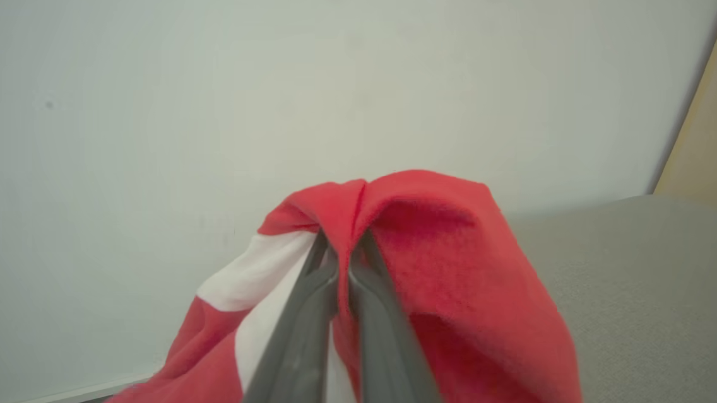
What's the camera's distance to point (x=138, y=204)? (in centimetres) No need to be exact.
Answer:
47
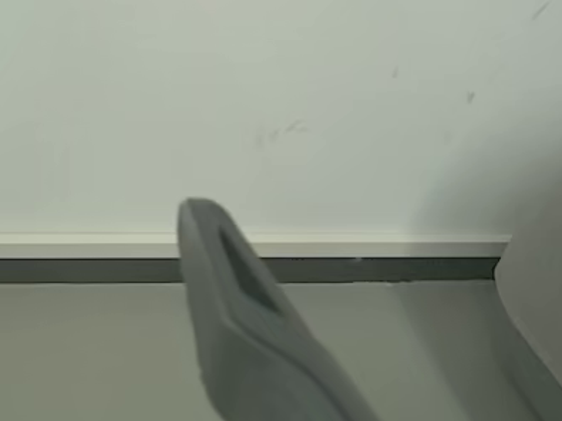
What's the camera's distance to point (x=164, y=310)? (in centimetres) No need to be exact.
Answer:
80
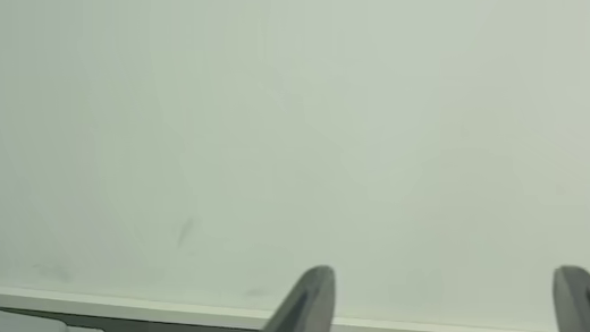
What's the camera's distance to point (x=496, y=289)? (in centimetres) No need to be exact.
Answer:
70
